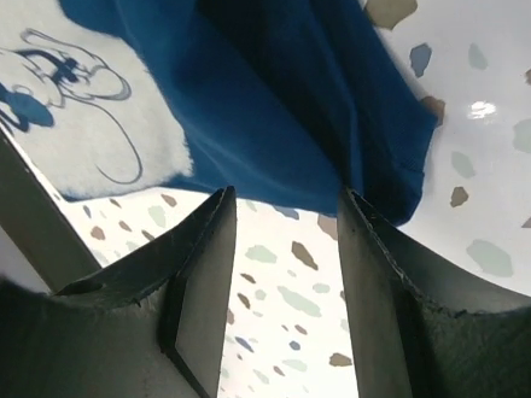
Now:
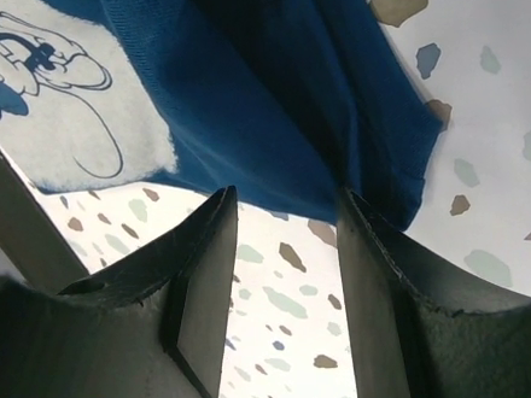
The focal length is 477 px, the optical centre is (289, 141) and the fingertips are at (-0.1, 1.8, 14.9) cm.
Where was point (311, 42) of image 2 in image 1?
[313, 47]
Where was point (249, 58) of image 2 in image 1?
[256, 64]
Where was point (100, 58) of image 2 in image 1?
[120, 70]
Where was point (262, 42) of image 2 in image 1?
[268, 49]
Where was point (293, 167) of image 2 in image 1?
[301, 163]
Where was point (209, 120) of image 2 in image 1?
[222, 120]
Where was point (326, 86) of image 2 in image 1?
[328, 87]
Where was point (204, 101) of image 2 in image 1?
[217, 104]
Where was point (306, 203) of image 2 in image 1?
[314, 198]
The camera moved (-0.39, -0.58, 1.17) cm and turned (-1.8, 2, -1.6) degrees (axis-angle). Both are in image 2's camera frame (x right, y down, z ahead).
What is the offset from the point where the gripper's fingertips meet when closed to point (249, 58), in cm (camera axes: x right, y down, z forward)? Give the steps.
In image 1: (256, 64)
Lens distortion: small
With the camera's turn undone = (256, 64) rotated by (1.8, -2, 1.6) degrees = (241, 47)
Shift in y = 47 - 58 = -11 px
Pixels from centre = 47 - 141 = -94 px
Depth = (focal length × move down - pixels from centre × move ahead) / shift = (477 × (-0.58) - (-94) × 1.17) / (-11) = (-276.66 - (-109.98)) / (-11) = -166.68 / (-11) = 15.2 cm
Right of the camera = (x - centre x) × depth / focal length = (249 - 289) × 15.2 / 477 = -1.3 cm
Down from the camera = (y - centre y) × depth / focal length = (58 - 141) × 15.2 / 477 = -2.6 cm
From the fingertips = (right, down, depth) - fingertips = (-1.3, -2.6, 15.2) - (-0.1, 1.8, 14.9) = (-1.2, -4.4, 0.3) cm
Between the fingers? no
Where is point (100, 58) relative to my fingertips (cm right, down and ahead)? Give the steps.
In image 1: (120, 70)
Lens distortion: small
With the camera's turn undone = (120, 70) rotated by (1.8, -2, 1.6) degrees = (102, 49)
Shift in y = 49 - 58 = -9 px, too small to triangulate
Depth ≈ 17.9 cm
Right of the camera = (x - centre x) × depth / focal length = (100 - 289) × 17.9 / 477 = -7.1 cm
Down from the camera = (y - centre y) × depth / focal length = (58 - 141) × 17.9 / 477 = -3.1 cm
From the fingertips = (right, down, depth) - fingertips = (-7.1, -3.1, 17.9) - (-0.1, 1.8, 14.9) = (-7.0, -4.9, 3.0) cm
Between the fingers? no
